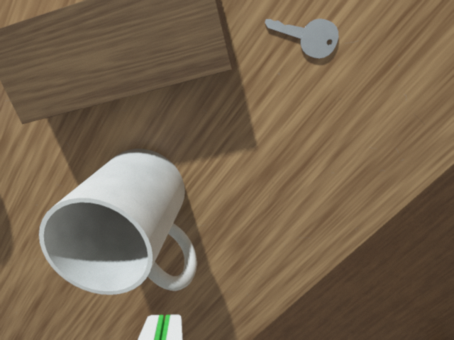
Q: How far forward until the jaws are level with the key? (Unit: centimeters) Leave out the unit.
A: 15.3
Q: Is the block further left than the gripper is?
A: yes
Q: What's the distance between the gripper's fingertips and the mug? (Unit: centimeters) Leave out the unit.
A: 15.6
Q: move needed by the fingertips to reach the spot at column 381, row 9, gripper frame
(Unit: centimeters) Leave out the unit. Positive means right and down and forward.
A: [13.2, -10.8, 15.1]
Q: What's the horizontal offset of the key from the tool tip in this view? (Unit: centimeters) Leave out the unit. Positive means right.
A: 8.6
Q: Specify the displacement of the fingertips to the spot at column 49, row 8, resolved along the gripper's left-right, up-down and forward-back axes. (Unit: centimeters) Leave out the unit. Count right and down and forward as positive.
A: [-10.3, -10.9, 18.1]
